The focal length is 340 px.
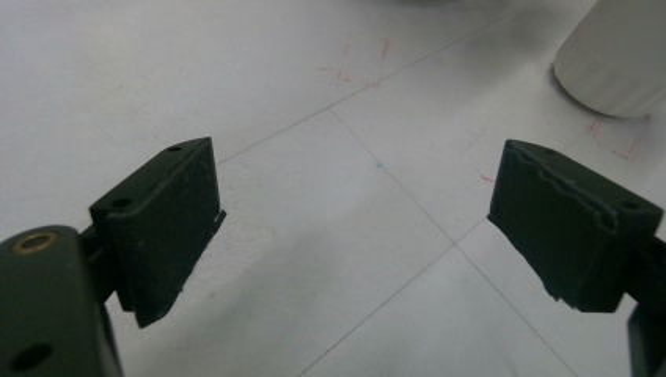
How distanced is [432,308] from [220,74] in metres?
0.16

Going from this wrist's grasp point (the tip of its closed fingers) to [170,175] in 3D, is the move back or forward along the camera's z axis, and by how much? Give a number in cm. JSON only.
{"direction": "back", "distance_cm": 3.1}

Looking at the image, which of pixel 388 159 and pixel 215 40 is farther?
pixel 215 40

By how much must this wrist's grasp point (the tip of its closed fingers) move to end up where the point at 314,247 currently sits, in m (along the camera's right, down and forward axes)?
(-0.012, 0.030, 0.038)

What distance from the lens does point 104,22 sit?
0.20m

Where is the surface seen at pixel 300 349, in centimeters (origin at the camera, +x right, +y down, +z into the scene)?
(-1.2, 6.0, 12.6)

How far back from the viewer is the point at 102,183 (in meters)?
0.15

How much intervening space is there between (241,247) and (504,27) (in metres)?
0.22

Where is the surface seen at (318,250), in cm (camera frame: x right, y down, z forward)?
(-0.6, 2.6, 14.5)

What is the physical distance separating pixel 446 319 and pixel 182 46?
0.20m

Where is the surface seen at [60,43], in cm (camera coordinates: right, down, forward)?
(-14.8, -7.9, 18.3)

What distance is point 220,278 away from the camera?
0.14 meters

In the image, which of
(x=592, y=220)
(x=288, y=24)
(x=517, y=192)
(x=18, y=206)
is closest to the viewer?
(x=592, y=220)

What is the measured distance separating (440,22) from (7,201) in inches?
9.84

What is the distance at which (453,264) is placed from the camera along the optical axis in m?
0.15

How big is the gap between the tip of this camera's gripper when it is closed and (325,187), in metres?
0.05

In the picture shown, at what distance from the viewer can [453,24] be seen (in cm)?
22.4

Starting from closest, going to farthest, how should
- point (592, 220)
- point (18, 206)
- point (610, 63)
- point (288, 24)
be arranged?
point (592, 220)
point (18, 206)
point (610, 63)
point (288, 24)

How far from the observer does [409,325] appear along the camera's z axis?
134mm

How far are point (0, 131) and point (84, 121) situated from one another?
34mm

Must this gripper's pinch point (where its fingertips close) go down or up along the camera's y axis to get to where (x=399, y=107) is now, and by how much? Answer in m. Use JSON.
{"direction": "up", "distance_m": 0.040}

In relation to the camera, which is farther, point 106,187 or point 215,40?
point 215,40

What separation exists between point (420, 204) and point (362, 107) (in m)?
0.06

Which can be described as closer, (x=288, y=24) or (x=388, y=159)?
(x=388, y=159)

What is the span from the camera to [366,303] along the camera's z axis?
0.14 metres

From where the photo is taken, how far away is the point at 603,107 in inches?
7.52

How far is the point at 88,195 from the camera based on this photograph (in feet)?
0.48
